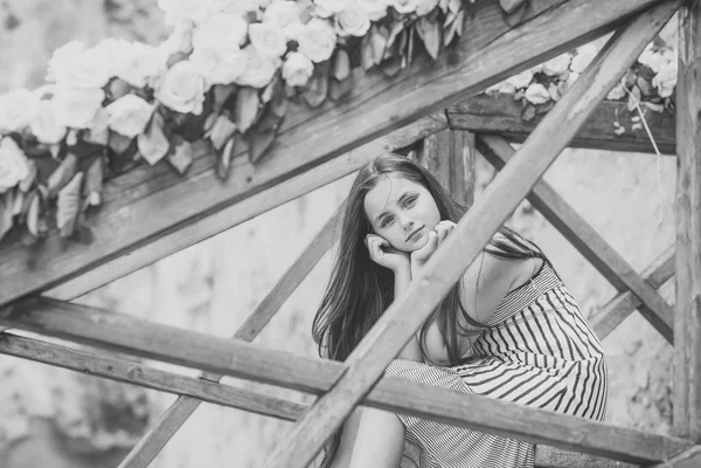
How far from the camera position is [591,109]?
2.27 metres

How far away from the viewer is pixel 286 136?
2104mm

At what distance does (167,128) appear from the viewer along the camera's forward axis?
201 centimetres

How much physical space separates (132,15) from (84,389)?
3398 millimetres

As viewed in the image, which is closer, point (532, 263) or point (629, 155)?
point (532, 263)

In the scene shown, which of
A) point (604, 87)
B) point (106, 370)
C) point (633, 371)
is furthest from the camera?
point (633, 371)

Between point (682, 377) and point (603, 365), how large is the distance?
34 centimetres

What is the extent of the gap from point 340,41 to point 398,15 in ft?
0.42

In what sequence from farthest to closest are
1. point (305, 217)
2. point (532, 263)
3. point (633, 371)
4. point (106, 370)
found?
point (305, 217) → point (633, 371) → point (106, 370) → point (532, 263)

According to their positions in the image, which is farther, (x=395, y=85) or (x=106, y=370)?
(x=106, y=370)

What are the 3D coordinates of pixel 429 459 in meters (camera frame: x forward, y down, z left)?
(2.94, 0.61, -0.21)

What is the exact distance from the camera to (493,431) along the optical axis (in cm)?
222

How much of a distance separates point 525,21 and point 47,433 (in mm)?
7743

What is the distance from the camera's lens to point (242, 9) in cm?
212

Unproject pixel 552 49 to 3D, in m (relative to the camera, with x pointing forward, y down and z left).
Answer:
(2.26, -0.38, -0.42)

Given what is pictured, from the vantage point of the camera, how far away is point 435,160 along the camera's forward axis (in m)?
3.85

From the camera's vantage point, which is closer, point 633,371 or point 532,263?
point 532,263

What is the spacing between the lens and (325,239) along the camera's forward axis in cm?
415

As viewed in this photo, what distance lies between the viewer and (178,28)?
2090 mm

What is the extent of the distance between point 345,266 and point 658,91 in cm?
144

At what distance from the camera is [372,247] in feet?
9.71

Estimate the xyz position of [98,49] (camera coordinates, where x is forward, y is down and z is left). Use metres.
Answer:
(2.02, -0.34, 0.47)

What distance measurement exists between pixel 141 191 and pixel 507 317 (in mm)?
1184
